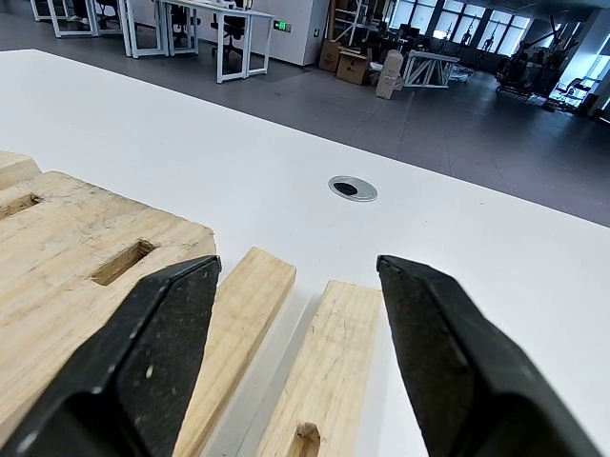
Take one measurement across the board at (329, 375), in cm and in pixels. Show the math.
Real span ≈ 3.6 cm
Edges: (292, 367), (365, 383)
Span in pixels = √((365 - 292)² + (383 - 367)²) = 75 px
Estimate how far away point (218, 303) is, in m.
0.163
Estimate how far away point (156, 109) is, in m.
0.424
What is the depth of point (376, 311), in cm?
17.4
